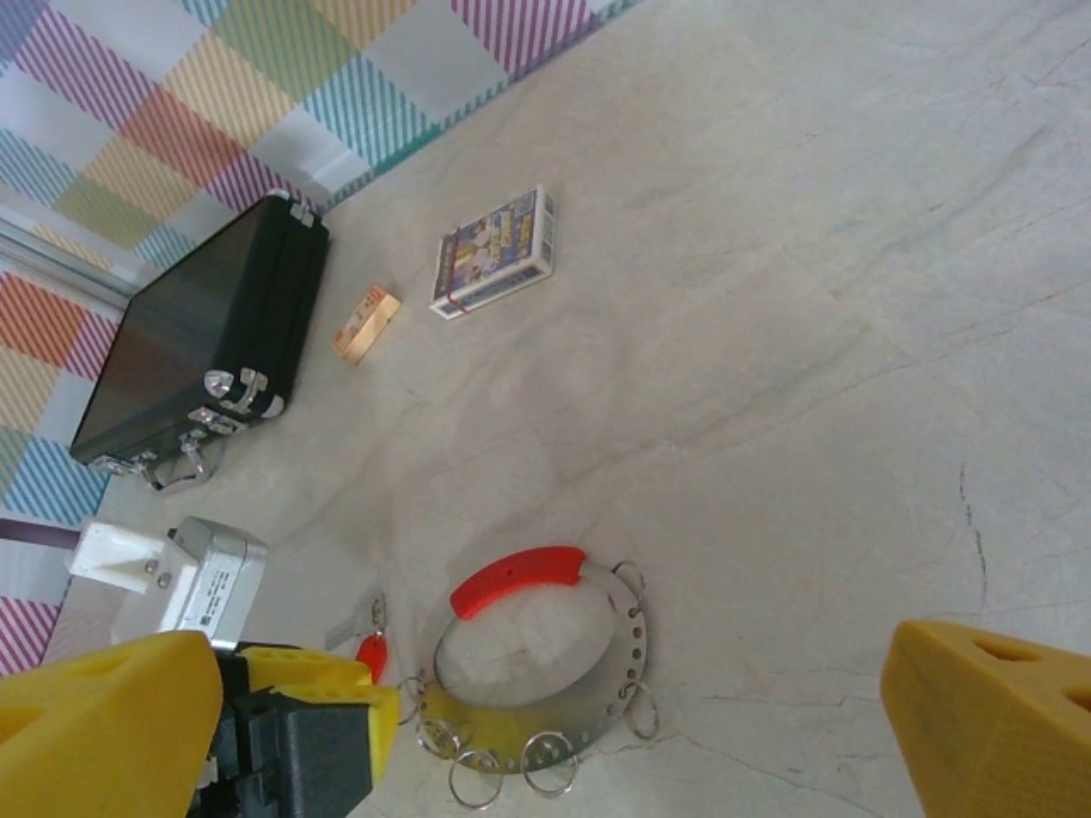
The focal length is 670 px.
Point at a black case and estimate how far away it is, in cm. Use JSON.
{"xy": [244, 387], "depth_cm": 51.4}
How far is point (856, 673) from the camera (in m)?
0.219
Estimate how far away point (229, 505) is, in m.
0.544
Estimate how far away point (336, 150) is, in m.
0.646
